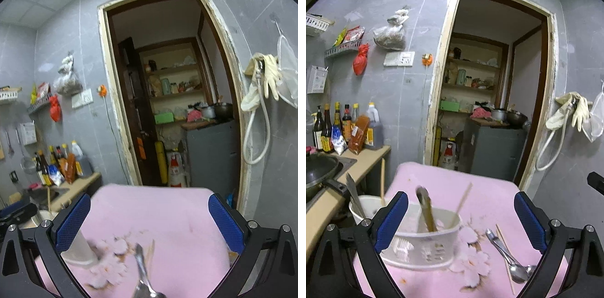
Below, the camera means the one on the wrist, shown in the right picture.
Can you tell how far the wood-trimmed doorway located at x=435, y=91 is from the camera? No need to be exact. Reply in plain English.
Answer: The wood-trimmed doorway located at x=435, y=91 has a depth from the camera of 0.71 m.
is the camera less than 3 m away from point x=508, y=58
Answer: yes
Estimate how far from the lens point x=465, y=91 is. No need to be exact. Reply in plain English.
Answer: The depth at point x=465, y=91 is 1.96 m.
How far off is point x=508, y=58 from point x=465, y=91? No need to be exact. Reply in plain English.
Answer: Measured point to point, point x=465, y=91 and point x=508, y=58 are 0.85 m apart.
